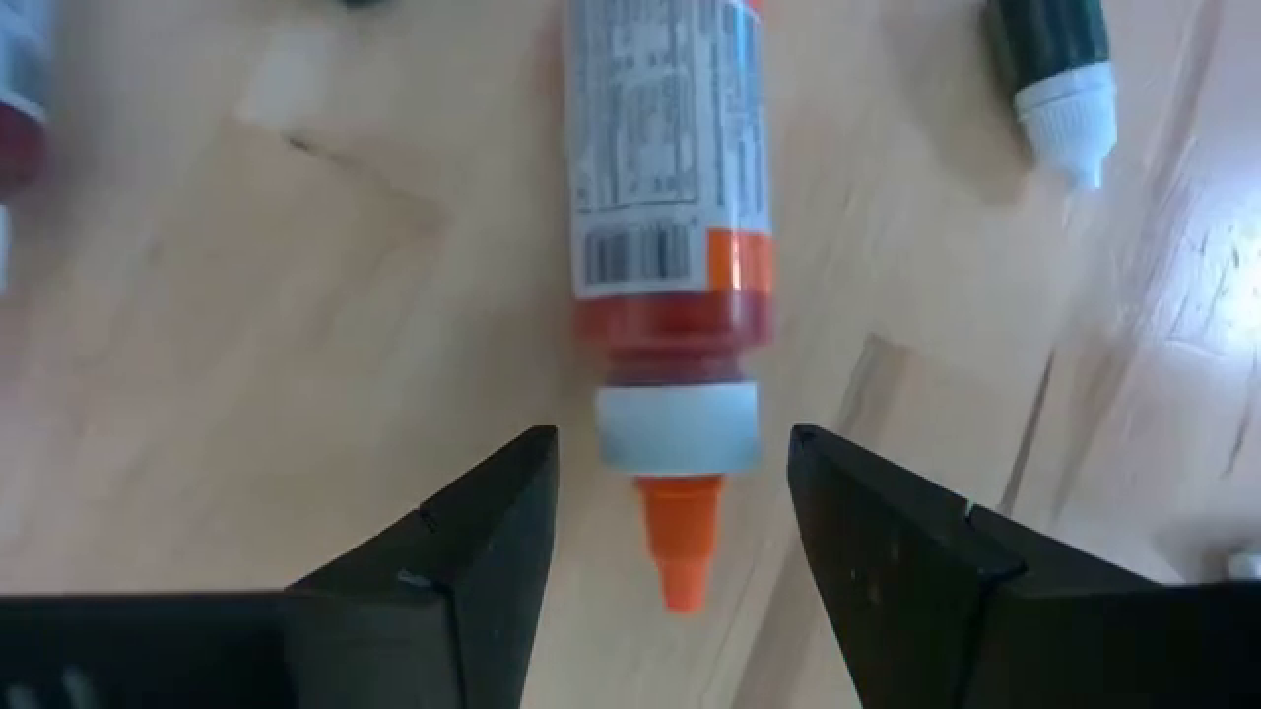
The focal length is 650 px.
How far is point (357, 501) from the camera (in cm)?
11.8
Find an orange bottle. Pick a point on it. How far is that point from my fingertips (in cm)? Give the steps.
Where the fingertips would meet: at (688, 461), depth ~ 10.9 cm
Orange bottle: at (661, 160), depth ~ 9.7 cm
Forward = object depth - fingertip depth = 9.7 - 10.9 = -1.2 cm
Right of the fingertips ~ -0.5 cm
Down from the fingertips ~ -4.7 cm
Total distance = sqrt(forward**2 + right**2 + down**2) = sqrt((-1.2)**2 + (-0.5)**2 + (-4.7)**2) = 4.9 cm
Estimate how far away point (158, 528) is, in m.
0.112
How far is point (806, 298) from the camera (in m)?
0.136
